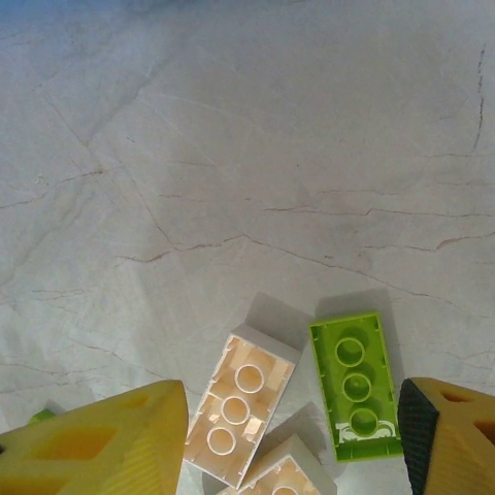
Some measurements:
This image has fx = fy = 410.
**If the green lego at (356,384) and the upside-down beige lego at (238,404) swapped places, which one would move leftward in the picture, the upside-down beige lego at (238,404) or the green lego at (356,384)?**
The green lego.

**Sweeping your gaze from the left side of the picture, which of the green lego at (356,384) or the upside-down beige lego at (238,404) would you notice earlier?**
The upside-down beige lego.

